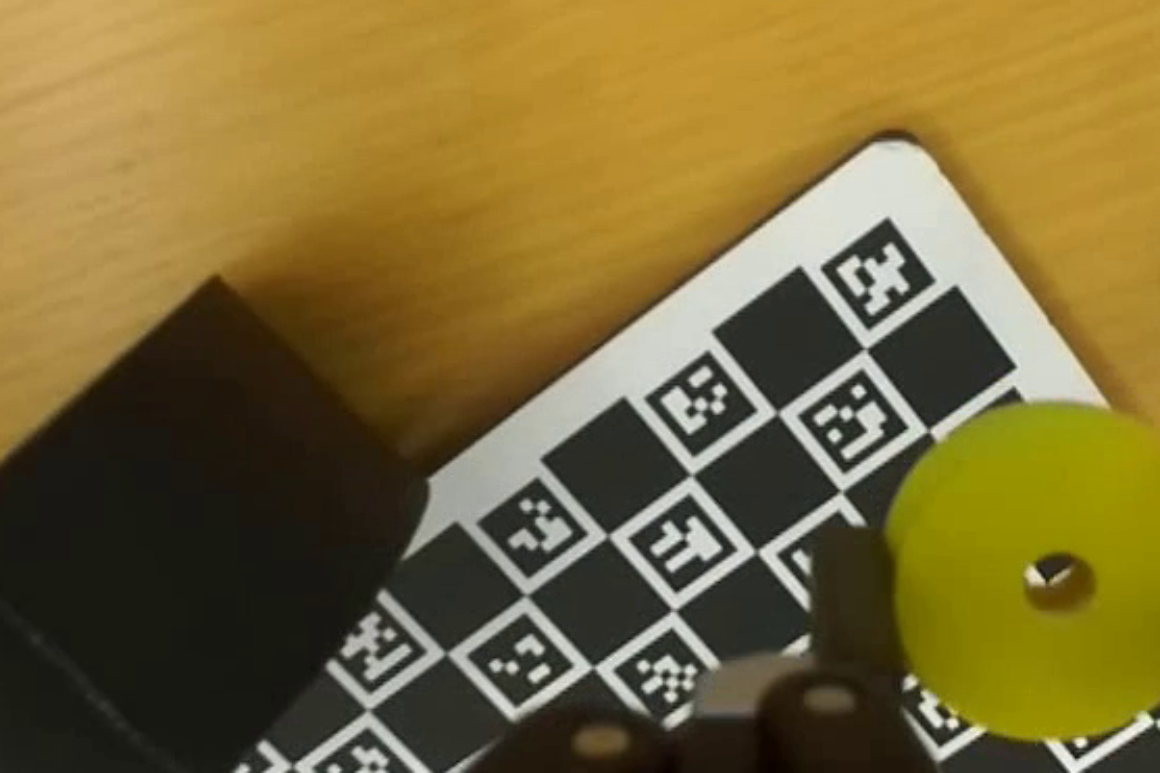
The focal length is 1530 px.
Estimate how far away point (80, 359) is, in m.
0.287
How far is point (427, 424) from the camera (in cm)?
29.2
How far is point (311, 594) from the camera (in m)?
0.210
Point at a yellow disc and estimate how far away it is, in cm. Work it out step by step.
Position in the image: (1052, 490)
Edges: (1039, 404), (1078, 733)
Span in the image = √((1078 − 1039)² + (733 − 404)²) = 331 px
Real span ≈ 3.5 cm
Depth = focal length × real span ÷ span in the image = 1530 × 3.5 ÷ 331 = 16.2 cm
